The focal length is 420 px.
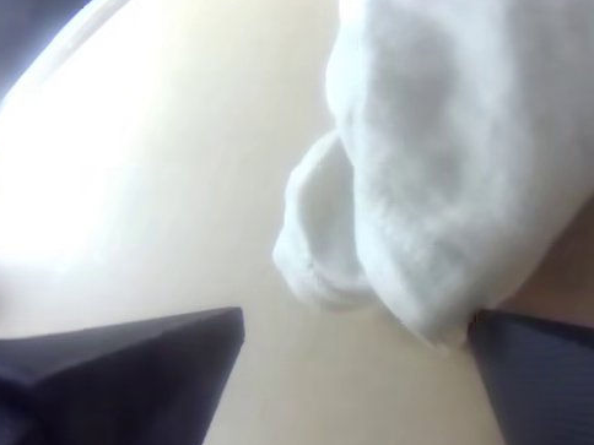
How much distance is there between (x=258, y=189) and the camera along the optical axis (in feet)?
0.699

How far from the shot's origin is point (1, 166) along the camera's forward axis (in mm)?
470

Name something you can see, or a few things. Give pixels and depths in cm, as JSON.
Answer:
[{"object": "worktop", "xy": [101, 163], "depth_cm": 30.9}]

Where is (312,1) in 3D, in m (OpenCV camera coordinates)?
(0.007, -0.168, 0.291)

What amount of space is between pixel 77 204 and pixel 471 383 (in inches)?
11.60

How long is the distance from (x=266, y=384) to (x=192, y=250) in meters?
0.084

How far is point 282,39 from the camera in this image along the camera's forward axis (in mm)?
278

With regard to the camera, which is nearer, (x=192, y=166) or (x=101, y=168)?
(x=192, y=166)

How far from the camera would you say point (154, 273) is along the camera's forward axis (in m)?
0.218

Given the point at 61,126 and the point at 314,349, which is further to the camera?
the point at 61,126

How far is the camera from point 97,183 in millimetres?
298

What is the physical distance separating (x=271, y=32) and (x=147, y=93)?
12.0 cm

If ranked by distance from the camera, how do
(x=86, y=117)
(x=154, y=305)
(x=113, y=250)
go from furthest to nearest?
(x=86, y=117) > (x=113, y=250) > (x=154, y=305)

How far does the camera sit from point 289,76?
25.1 centimetres

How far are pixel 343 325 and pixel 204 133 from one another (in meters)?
0.161

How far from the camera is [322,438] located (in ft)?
0.455

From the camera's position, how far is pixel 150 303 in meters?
0.209

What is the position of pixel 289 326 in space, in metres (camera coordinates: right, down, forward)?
(-0.004, 0.042, 0.167)
